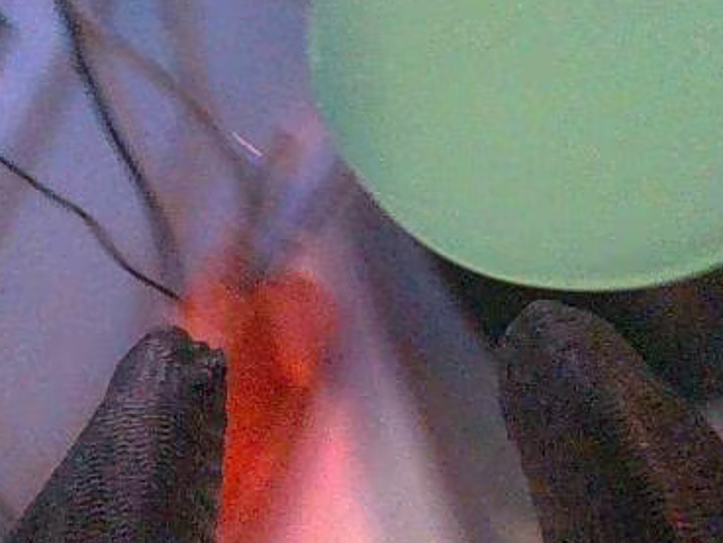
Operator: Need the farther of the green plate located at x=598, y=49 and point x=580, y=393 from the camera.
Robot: green plate located at x=598, y=49
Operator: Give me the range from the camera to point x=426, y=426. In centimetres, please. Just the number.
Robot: 28.3
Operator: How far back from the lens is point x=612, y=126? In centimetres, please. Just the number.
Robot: 22.0
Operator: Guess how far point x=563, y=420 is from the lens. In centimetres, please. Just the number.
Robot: 8.5
